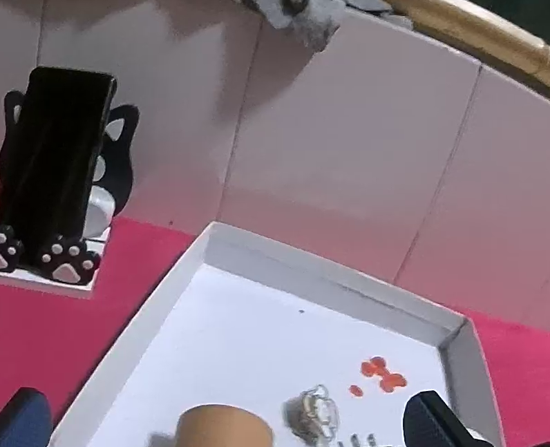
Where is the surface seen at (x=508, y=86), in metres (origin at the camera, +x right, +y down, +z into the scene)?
(0.225, -0.137, 0.352)

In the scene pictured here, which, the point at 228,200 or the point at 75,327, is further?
the point at 228,200

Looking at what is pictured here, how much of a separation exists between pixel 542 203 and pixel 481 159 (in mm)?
99

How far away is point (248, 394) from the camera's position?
26.5cm

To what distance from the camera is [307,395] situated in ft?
0.837

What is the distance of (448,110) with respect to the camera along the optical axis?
1.196 ft

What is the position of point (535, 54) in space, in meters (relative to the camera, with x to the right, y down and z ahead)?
(0.275, -0.184, 0.362)

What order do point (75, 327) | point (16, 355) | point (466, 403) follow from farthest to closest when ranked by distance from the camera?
point (466, 403) → point (75, 327) → point (16, 355)

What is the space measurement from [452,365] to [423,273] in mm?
118

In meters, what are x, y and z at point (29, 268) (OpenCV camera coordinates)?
(-0.184, 0.030, 0.282)

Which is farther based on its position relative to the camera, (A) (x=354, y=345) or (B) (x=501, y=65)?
(B) (x=501, y=65)

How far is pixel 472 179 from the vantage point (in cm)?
39.2

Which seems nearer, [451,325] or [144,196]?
[451,325]

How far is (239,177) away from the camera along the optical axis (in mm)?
393

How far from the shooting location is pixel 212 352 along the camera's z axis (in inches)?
11.37

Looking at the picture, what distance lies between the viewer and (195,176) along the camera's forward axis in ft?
1.284

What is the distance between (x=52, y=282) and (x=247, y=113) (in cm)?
21.5

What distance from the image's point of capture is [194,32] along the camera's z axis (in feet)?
1.101

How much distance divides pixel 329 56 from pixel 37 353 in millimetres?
322

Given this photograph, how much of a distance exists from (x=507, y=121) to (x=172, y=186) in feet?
1.093

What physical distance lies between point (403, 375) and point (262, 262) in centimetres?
15.5

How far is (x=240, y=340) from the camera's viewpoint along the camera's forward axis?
308 mm

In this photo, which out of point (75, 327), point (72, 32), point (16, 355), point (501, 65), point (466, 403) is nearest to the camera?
point (16, 355)
